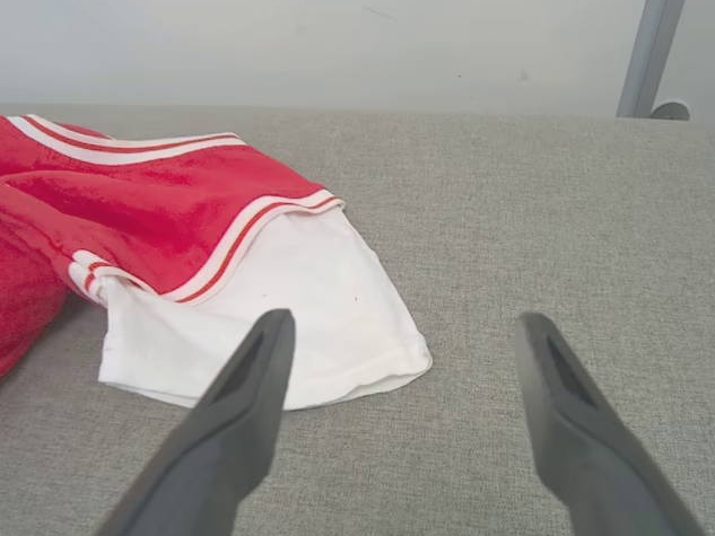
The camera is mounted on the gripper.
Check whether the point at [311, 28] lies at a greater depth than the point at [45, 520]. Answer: Yes.
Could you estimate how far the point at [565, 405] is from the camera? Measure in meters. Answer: 0.09m.
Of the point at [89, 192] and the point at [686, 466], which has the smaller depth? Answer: The point at [686, 466].
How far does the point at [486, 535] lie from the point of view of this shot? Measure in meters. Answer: 0.21m.
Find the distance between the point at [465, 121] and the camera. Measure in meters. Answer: 0.42m.
